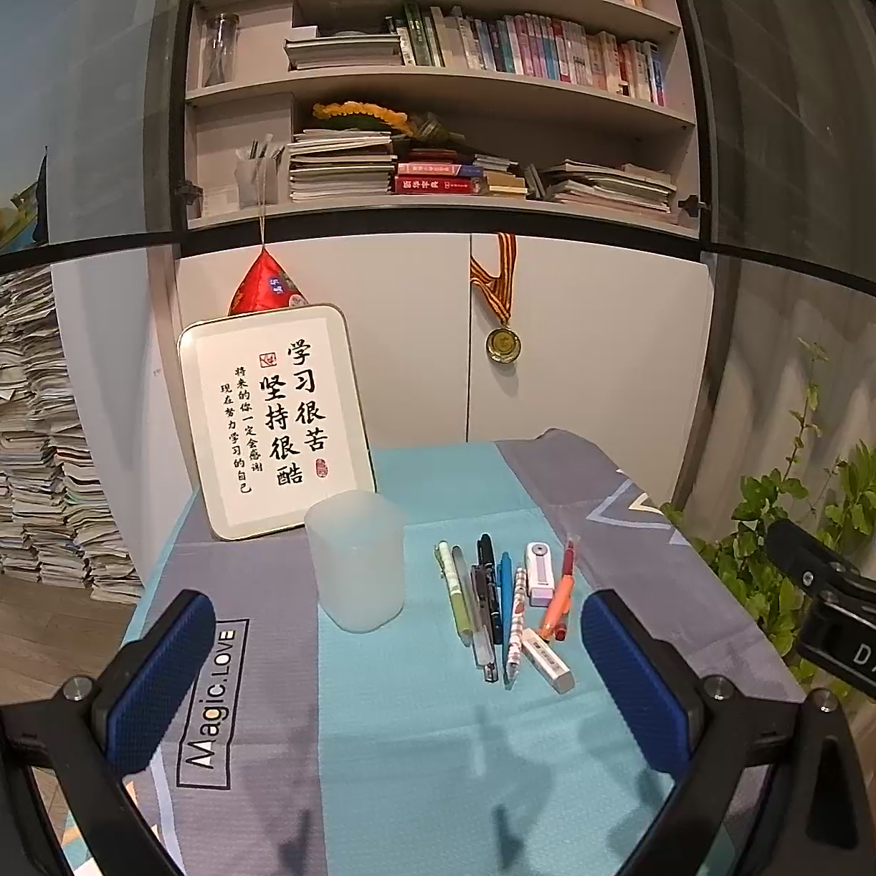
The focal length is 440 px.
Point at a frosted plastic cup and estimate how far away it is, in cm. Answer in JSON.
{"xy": [355, 532], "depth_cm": 32.9}
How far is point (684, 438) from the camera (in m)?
0.88
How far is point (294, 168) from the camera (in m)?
0.64
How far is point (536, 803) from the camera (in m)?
0.21
